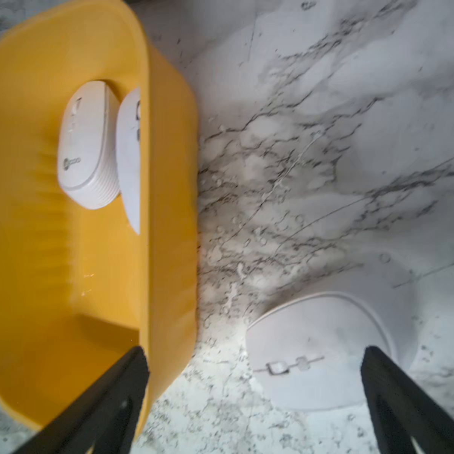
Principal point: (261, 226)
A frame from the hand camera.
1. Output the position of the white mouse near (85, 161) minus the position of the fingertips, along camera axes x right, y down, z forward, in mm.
(-132, -93, 99)
